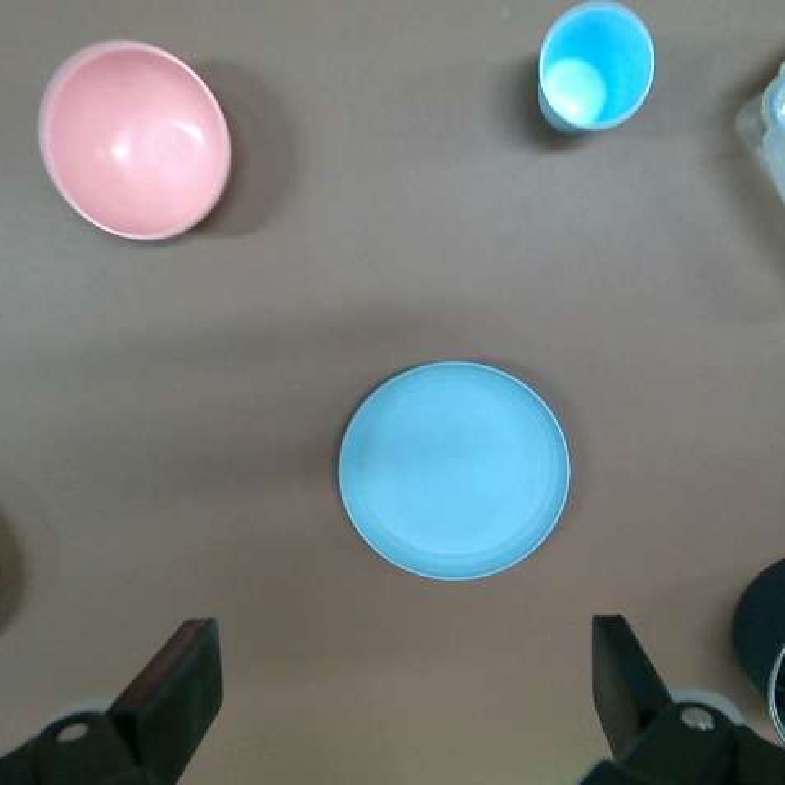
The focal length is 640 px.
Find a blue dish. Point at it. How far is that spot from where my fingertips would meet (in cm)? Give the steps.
Where the fingertips would meet: pixel (408, 625), depth ≈ 16.4 cm
Blue dish: pixel (452, 470), depth ≈ 57.2 cm
Forward = object depth − fingertip depth = 57.2 − 16.4 = 40.8 cm
Right of the fingertips ≈ 1.2 cm
Down from the fingertips ≈ 0.8 cm
Total distance = √(forward² + right² + down²) = √(40.8² + 1.2² + 0.8²) = 40.8 cm
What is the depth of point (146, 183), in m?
0.503
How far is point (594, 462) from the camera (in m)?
0.572
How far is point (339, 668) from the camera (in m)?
0.621
